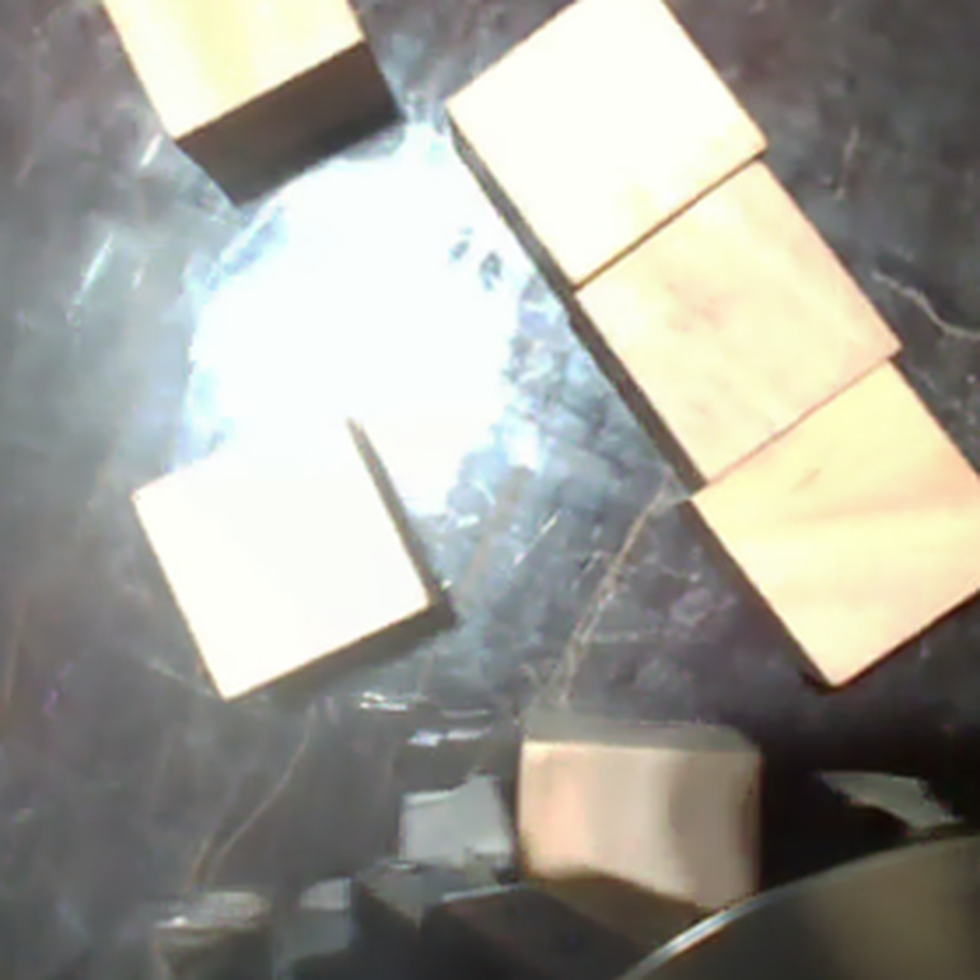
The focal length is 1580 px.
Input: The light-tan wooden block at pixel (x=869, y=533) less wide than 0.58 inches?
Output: no
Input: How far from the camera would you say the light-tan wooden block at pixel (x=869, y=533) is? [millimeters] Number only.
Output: 210
